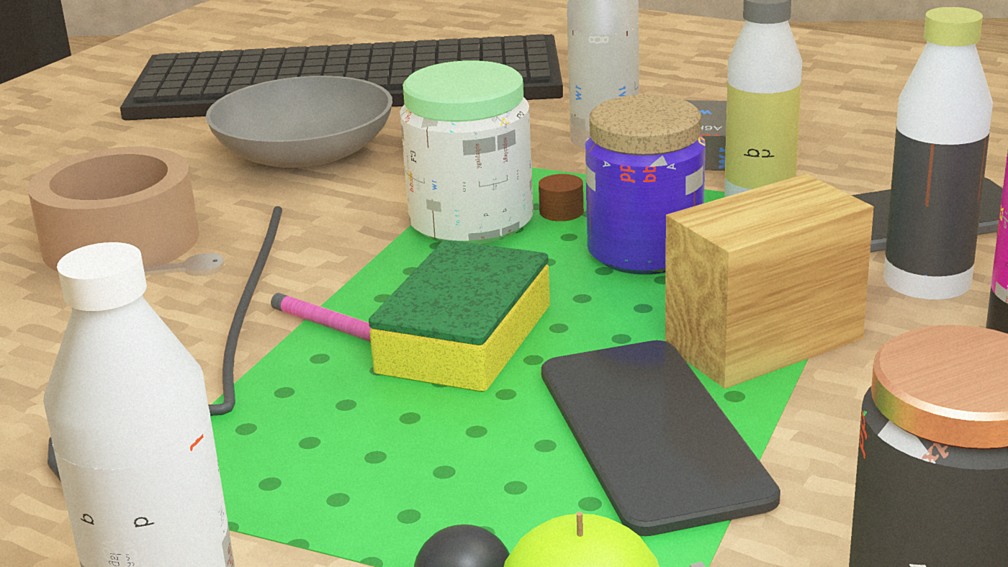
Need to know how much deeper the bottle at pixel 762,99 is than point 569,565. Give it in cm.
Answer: With point 569,565 set to zero depth, the bottle at pixel 762,99 sits at 37.7 centimeters.
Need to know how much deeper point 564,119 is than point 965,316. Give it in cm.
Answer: With point 965,316 set to zero depth, point 564,119 sits at 30.5 centimeters.
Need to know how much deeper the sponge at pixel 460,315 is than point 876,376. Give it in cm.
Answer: With point 876,376 set to zero depth, the sponge at pixel 460,315 sits at 25.9 centimeters.
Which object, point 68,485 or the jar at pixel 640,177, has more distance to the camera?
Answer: Between point 68,485 and the jar at pixel 640,177, the more distant from the lens is the jar at pixel 640,177.
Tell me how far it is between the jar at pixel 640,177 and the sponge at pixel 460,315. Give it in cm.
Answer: The direct distance between the jar at pixel 640,177 and the sponge at pixel 460,315 works out to 15.0 centimeters.
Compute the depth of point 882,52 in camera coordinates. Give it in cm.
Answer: Point 882,52 appears at a camera distance of 123.6 centimeters.
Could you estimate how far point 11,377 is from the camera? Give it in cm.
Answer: The distance from the camera to point 11,377 comes out to 81.2 centimeters.
